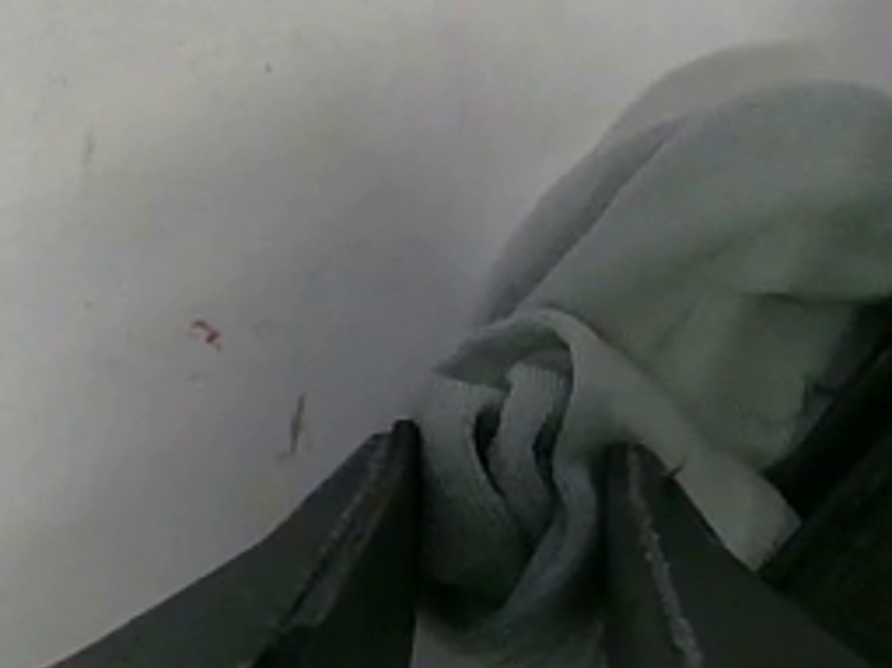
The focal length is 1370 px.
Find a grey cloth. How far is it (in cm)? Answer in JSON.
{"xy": [683, 295], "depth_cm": 16.0}
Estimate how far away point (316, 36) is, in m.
0.15
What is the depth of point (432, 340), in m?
0.16
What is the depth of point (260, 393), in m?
0.15
